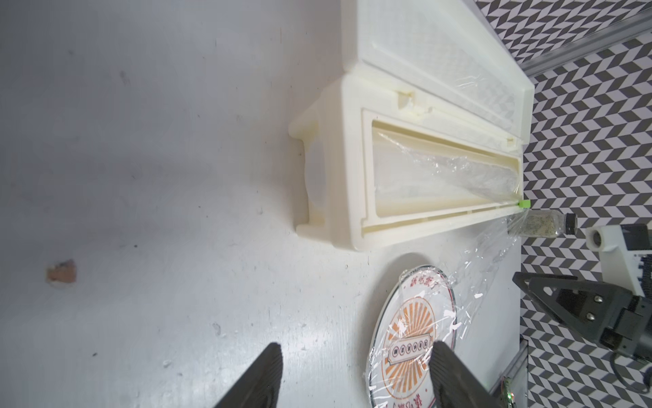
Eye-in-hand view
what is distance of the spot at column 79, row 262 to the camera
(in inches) The estimated depth of the spot at column 79, row 262 from the camera is 4.6 in.
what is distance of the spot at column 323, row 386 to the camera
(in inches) The estimated depth of the spot at column 323, row 386 from the camera is 8.5 in.
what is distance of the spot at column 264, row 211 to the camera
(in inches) The estimated depth of the spot at column 264, row 211 from the camera is 7.0 in.
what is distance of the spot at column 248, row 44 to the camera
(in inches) The estimated depth of the spot at column 248, row 44 from the camera is 6.8 in.
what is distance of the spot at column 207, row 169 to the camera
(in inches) The estimated depth of the spot at column 207, row 169 from the camera is 6.0 in.
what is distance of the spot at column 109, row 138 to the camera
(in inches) The estimated depth of the spot at column 109, row 138 from the camera is 4.9 in.
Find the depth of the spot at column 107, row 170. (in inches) Measured from the camera, the spot at column 107, row 170 is 4.9 in away.
